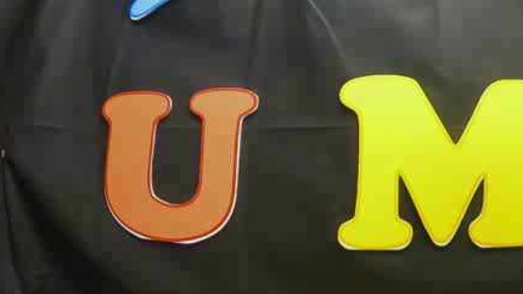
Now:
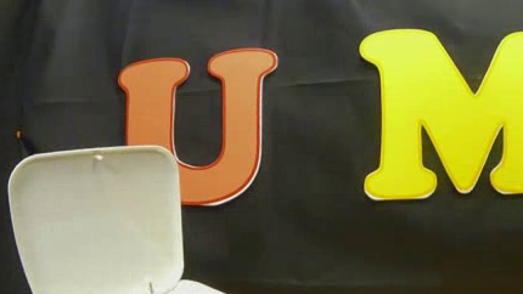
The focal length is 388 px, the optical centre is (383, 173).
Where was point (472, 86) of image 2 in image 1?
[453, 136]
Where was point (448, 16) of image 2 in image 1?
[432, 62]
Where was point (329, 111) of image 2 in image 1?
[306, 156]
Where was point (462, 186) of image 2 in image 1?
[439, 238]
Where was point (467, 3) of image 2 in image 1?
[452, 48]
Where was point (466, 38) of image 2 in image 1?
[449, 85]
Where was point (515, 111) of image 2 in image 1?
[497, 162]
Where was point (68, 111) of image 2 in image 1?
[52, 135]
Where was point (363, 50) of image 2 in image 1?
[343, 95]
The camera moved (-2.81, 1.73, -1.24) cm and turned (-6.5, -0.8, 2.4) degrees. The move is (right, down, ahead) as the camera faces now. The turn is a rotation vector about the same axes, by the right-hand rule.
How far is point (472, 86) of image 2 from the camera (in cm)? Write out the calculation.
In image 1: (453, 136)
Lens distortion: too large to triangulate
Depth ≈ 57.7 cm
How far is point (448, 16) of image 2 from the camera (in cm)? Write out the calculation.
In image 1: (432, 62)
Lens distortion: too large to triangulate
Depth ≈ 57.2 cm
